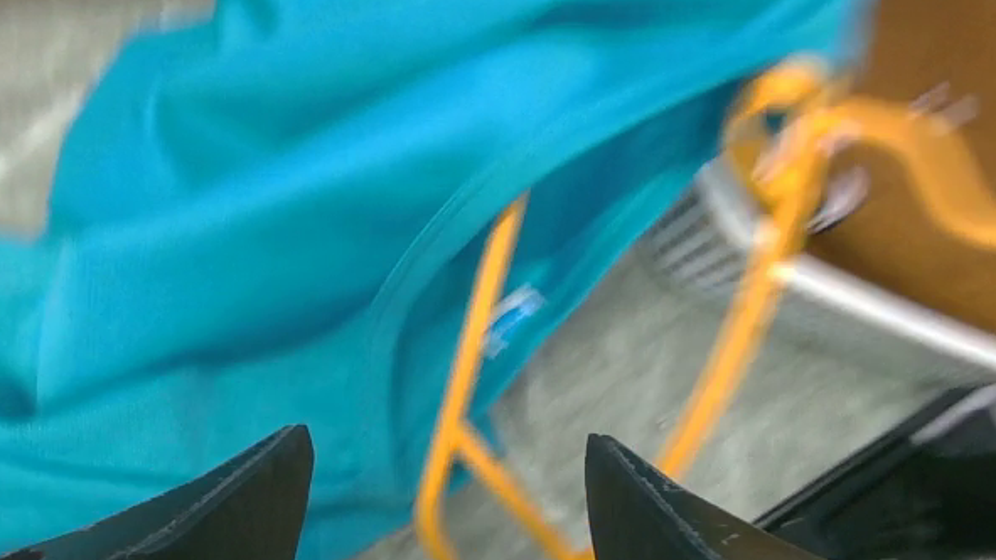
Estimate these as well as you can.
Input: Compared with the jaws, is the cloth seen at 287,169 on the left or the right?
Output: Horizontally, the cloth seen at 287,169 is offset from the gripper to the left.
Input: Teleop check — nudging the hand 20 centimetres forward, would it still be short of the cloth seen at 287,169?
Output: No
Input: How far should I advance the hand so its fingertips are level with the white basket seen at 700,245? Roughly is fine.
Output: The approach-axis offset between the TCP and the white basket seen at 700,245 is 18 centimetres.
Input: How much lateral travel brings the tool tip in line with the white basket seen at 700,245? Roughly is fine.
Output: The lateral shift required before the jaws line up with the white basket seen at 700,245 is 12 centimetres to the right.
